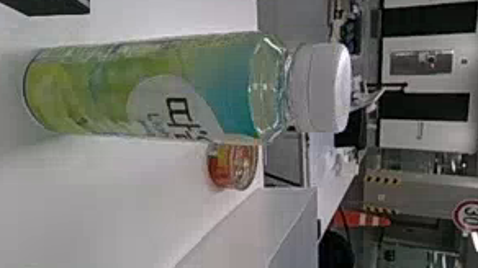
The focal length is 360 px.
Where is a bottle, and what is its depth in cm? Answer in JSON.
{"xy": [223, 87], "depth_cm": 15.3}
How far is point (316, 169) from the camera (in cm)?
128.9
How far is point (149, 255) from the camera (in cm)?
31.4
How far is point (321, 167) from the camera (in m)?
1.355
